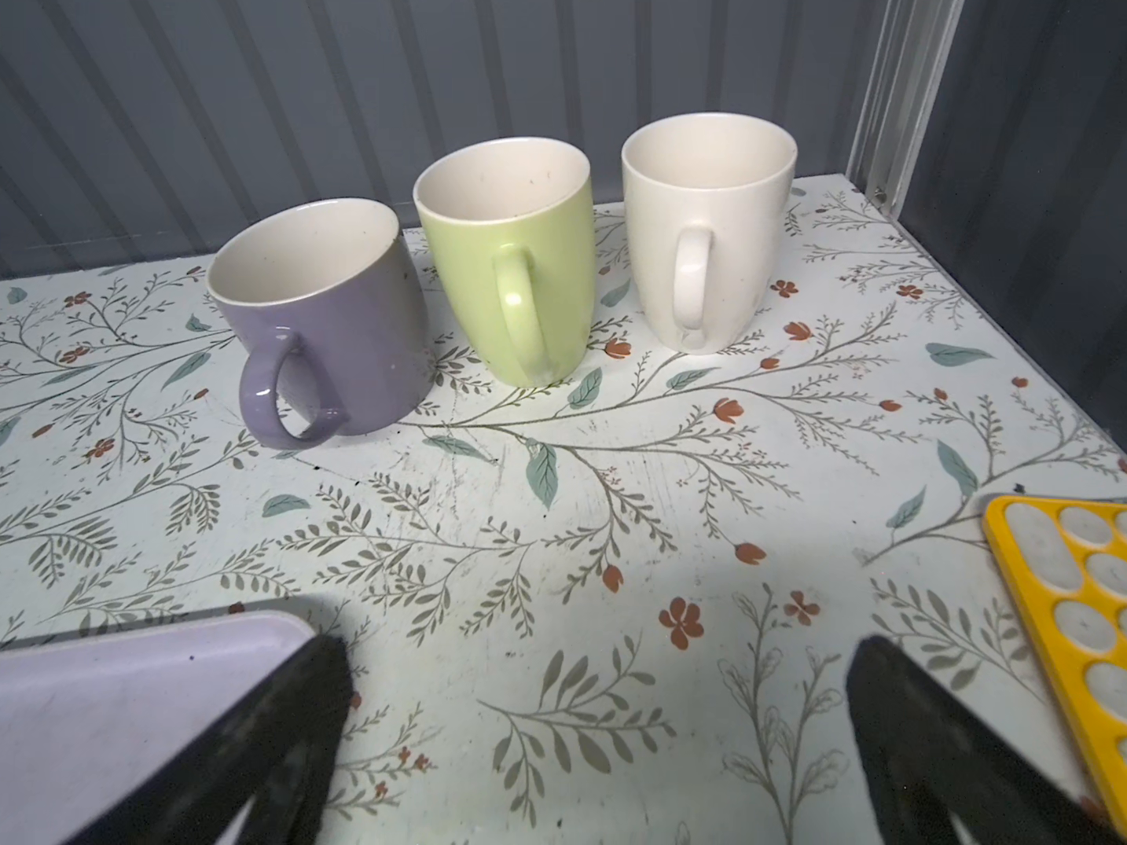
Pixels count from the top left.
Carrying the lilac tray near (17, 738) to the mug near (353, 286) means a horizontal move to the right in the frame.
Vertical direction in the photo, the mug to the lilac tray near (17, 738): down.
